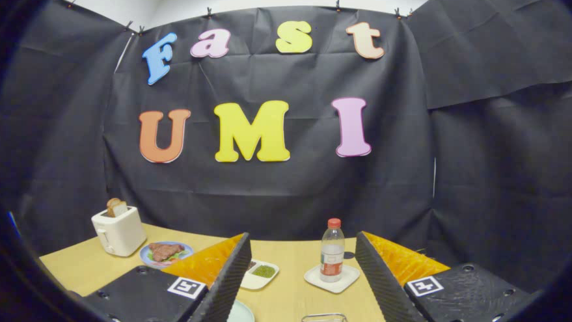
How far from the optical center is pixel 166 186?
917 mm

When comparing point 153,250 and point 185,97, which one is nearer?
point 153,250

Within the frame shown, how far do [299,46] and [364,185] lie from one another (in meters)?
0.877

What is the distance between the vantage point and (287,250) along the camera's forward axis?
0.711 meters

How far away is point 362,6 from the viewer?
0.920 m

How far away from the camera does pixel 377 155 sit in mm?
919

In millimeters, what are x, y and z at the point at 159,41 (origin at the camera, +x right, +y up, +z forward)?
(-851, 838, 931)

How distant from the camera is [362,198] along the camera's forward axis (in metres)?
0.934

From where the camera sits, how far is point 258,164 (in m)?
0.930

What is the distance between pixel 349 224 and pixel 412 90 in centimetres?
82.3

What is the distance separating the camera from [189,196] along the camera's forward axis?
3.023 ft

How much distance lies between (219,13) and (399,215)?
168.6 cm

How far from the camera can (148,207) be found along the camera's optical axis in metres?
0.912

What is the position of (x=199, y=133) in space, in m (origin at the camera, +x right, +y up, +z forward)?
(-0.414, 0.144, 0.930)

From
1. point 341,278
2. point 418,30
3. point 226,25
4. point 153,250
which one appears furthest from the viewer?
point 226,25

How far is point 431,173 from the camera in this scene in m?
0.830

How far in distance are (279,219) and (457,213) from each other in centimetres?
81.8

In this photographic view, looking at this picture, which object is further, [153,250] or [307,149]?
[307,149]

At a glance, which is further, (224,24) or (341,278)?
(224,24)

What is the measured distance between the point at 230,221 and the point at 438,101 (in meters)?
1.180

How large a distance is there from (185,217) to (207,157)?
0.369 m

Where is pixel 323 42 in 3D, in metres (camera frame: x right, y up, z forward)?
(0.187, 0.724, 0.940)

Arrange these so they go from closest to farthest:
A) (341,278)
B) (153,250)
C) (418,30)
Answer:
(341,278), (153,250), (418,30)
